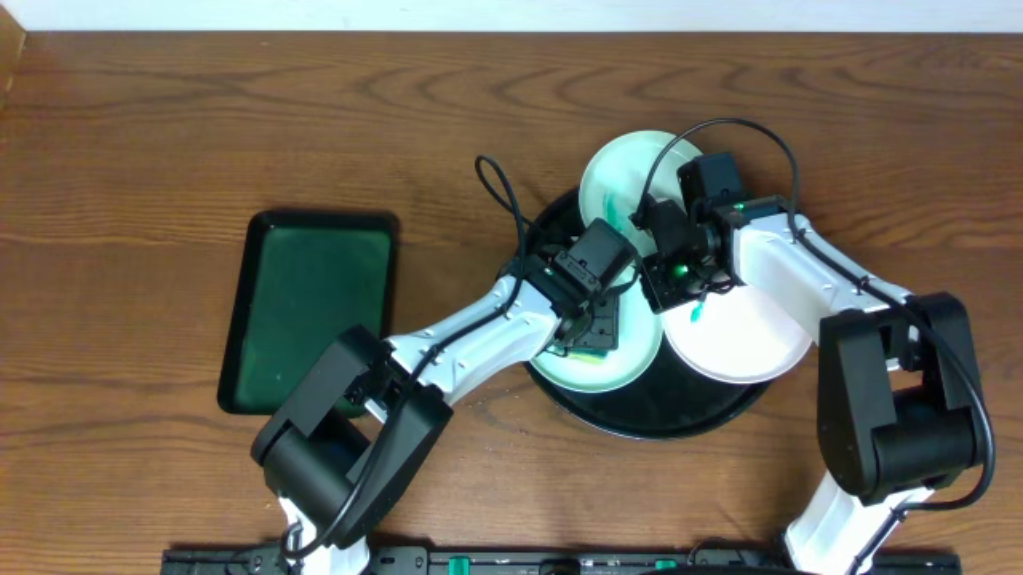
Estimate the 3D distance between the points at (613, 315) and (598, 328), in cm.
2.1
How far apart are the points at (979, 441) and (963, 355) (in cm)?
5.8
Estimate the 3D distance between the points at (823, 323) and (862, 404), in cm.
5.8
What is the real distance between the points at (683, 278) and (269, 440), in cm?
49.8
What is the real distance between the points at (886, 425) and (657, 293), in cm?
36.6
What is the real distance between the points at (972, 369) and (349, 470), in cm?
41.4
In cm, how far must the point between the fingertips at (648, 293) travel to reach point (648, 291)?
0.9
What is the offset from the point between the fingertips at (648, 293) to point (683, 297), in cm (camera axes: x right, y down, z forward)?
2.1, 0.5, -10.1
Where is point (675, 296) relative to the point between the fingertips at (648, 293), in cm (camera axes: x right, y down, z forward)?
1.2, 0.3, -10.4
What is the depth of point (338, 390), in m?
0.468
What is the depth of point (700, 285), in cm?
80.3
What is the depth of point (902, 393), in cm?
50.5
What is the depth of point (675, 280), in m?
0.829
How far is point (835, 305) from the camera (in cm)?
51.3
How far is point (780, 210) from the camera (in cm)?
66.8
